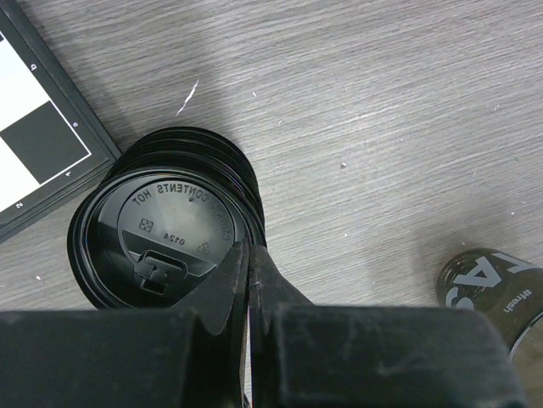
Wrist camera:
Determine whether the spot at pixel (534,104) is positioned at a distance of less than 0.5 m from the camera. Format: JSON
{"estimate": true}
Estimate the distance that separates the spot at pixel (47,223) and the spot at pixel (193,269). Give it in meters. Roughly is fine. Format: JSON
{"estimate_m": 0.12}
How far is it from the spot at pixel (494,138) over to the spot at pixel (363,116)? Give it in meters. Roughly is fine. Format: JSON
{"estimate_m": 0.10}
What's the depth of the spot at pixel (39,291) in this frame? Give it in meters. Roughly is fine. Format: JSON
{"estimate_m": 0.24}
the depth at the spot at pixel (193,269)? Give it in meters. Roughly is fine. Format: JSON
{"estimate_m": 0.19}
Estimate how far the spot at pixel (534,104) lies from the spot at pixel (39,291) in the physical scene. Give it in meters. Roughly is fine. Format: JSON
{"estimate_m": 0.38}
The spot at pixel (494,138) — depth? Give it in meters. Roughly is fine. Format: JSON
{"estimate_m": 0.27}
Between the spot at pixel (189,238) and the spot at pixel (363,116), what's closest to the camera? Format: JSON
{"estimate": "spot at pixel (189,238)"}
